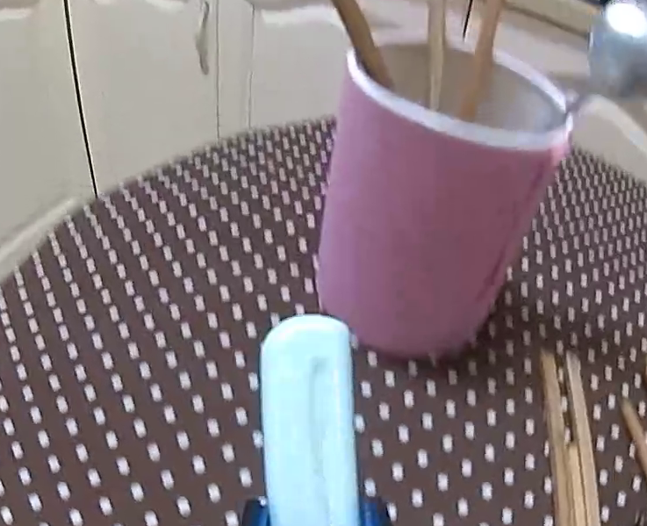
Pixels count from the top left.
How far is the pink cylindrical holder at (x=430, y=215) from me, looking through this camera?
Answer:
Around 6.8 in.
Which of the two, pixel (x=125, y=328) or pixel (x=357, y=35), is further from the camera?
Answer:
Pixel (x=125, y=328).
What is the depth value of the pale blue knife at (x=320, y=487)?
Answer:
Around 4.3 in.
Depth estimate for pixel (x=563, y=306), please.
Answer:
Around 10.2 in.
